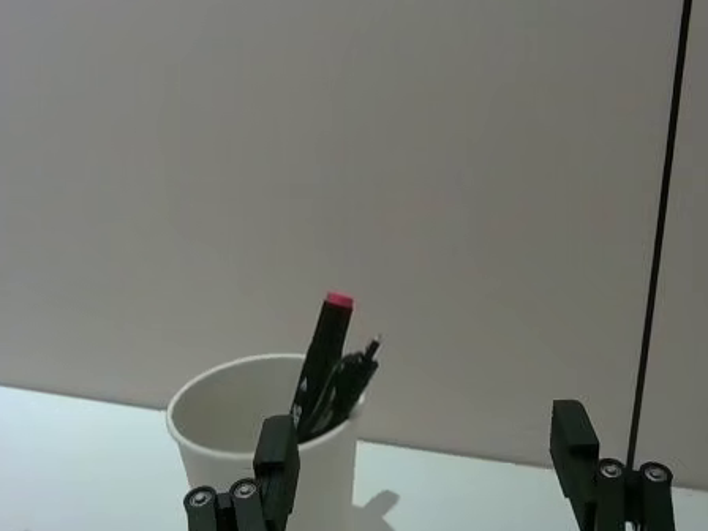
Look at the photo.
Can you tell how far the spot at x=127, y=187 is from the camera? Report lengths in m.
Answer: The spot at x=127, y=187 sits about 0.448 m away.
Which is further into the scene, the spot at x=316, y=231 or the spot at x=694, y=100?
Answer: Farther: the spot at x=316, y=231
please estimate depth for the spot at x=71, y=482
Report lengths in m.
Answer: 0.435 m.
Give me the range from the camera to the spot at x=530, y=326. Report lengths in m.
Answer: Close to 0.386 m.
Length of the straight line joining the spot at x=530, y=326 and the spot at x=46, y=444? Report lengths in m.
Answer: Looks like 0.358 m.
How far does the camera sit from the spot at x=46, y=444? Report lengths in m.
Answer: Approximately 0.477 m.
